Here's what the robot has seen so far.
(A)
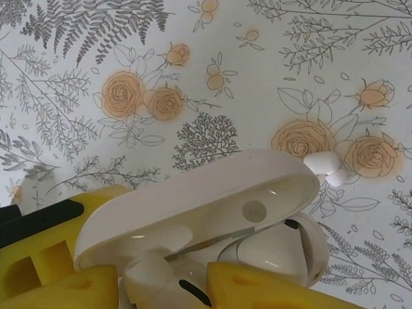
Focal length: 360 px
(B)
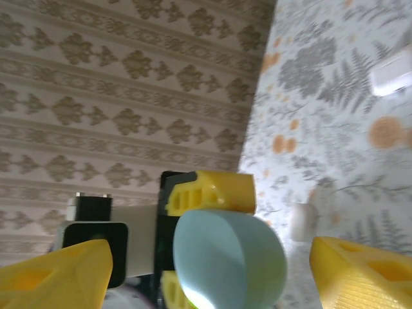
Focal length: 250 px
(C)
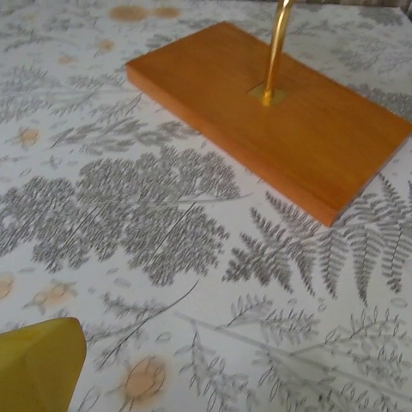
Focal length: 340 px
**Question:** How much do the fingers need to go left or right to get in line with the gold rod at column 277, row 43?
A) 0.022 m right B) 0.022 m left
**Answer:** A) 0.022 m right

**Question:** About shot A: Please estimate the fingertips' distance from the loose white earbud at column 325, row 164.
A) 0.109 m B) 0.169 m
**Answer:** B) 0.169 m

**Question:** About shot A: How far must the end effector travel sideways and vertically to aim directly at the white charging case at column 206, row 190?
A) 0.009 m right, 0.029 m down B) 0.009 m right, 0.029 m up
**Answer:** B) 0.009 m right, 0.029 m up

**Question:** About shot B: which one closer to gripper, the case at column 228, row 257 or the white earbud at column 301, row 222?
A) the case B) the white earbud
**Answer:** A) the case

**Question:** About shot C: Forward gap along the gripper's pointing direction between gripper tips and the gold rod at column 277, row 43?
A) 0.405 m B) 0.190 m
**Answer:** B) 0.190 m

